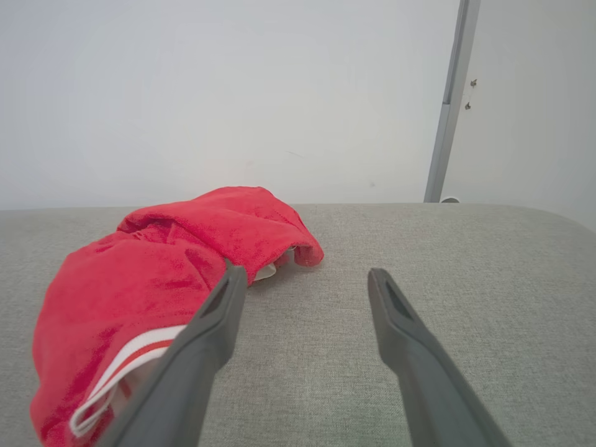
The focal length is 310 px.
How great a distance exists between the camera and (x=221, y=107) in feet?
1.581

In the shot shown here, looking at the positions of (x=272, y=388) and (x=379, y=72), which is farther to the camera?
(x=379, y=72)

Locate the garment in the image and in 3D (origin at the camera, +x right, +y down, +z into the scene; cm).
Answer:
(154,279), at (-8.1, 3.1, 17.5)

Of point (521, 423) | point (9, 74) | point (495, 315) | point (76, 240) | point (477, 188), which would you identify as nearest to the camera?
point (521, 423)

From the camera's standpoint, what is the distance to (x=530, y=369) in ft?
0.620

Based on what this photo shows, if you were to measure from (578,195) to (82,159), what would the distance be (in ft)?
3.068

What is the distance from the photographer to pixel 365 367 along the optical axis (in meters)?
0.194

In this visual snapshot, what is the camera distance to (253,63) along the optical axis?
0.452 m

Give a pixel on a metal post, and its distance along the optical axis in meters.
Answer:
[449,99], 0.493 meters

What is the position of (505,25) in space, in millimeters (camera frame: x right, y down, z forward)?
(315, -302, 450)

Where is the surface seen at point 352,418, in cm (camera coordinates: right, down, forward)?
(3.0, 10.9, 17.0)

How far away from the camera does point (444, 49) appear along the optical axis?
445mm

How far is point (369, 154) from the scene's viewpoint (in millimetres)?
519

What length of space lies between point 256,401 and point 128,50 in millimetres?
497

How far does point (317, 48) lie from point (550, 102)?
41.2 cm

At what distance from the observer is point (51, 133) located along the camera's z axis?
0.501 meters

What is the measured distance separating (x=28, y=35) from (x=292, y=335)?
56.8cm

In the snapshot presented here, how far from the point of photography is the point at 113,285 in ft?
0.557
